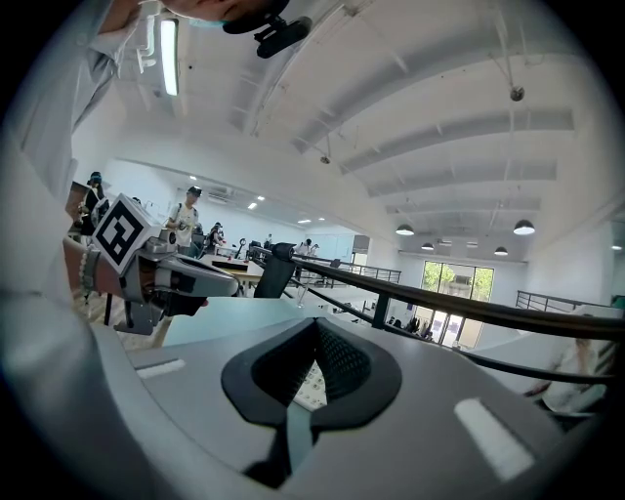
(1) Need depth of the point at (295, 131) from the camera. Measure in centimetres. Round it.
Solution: 280 cm
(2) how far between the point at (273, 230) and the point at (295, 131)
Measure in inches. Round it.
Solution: 164 in
